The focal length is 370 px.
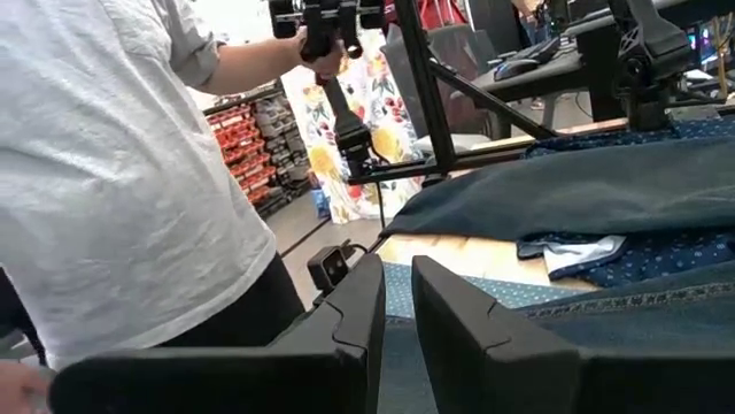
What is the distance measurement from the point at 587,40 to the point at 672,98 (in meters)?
0.40

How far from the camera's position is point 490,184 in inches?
22.21

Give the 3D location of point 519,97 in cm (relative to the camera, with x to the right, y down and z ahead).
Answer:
(44.0, -31.4, 105.9)

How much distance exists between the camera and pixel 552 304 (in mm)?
324

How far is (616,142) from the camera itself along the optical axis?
0.60 m

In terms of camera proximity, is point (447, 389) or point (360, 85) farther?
point (360, 85)

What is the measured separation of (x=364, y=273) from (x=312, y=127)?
274.6 cm

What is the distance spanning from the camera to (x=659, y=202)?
15.75 inches

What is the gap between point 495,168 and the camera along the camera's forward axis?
0.60 metres

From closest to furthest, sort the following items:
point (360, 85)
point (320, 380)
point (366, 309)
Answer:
point (320, 380)
point (366, 309)
point (360, 85)

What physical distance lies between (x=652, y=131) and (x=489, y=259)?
1.263ft

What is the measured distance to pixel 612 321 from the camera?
0.29m

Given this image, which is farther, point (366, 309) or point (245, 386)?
point (366, 309)

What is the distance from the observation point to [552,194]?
0.49 metres

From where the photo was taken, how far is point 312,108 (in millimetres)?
2674

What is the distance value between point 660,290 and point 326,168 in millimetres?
2612

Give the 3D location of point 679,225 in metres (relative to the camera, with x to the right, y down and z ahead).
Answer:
(0.290, 0.017, 0.341)

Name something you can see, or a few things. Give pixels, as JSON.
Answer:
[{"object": "white shirt", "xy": [103, 173]}]
